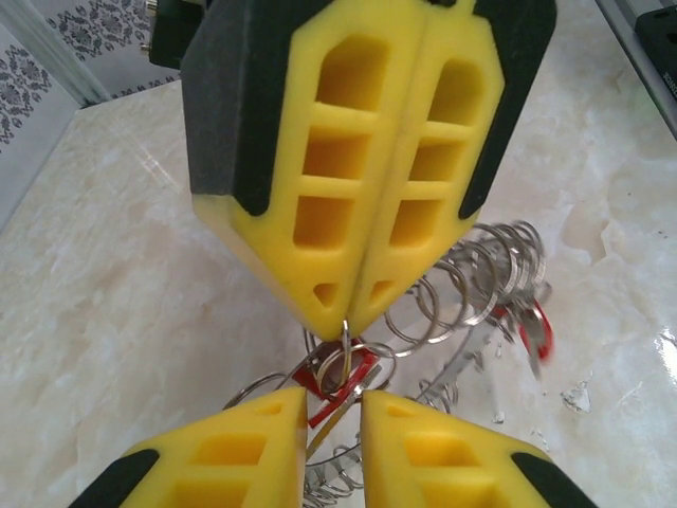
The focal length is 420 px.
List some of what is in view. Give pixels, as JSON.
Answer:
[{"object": "red-headed key", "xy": [317, 379]}]

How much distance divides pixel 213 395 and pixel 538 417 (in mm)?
211

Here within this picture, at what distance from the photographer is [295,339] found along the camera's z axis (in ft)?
0.985

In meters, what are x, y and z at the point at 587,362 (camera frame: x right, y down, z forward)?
(0.144, 0.059, 0.231)

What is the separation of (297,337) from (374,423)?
23.1 cm

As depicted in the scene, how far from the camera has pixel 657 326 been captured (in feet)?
0.754

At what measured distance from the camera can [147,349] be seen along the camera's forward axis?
34.0cm

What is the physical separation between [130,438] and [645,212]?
38.7 cm

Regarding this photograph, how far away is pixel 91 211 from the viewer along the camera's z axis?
48.3 cm

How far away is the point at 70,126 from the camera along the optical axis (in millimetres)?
635

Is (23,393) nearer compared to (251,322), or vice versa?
(251,322)

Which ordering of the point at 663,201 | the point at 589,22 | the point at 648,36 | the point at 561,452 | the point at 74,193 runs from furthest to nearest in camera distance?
the point at 74,193
the point at 589,22
the point at 648,36
the point at 663,201
the point at 561,452

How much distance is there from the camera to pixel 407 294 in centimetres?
28.8

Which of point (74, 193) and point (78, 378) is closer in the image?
point (78, 378)

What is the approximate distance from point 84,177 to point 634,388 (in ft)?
1.967

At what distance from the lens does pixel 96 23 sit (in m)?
0.622

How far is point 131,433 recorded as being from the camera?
0.989ft

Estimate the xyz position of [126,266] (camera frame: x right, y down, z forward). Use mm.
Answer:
(-202, 9, 408)
